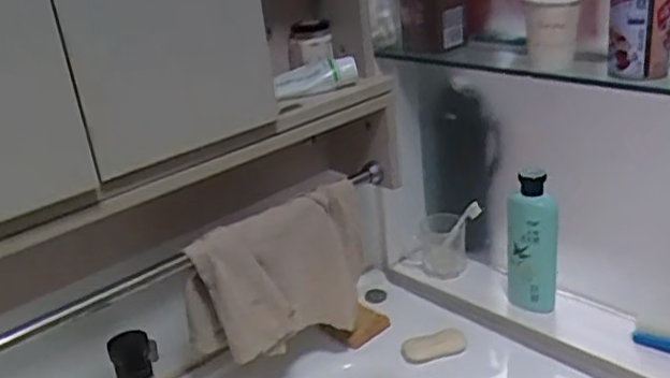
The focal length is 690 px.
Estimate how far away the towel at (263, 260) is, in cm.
86.2
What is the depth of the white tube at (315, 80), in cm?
81.3
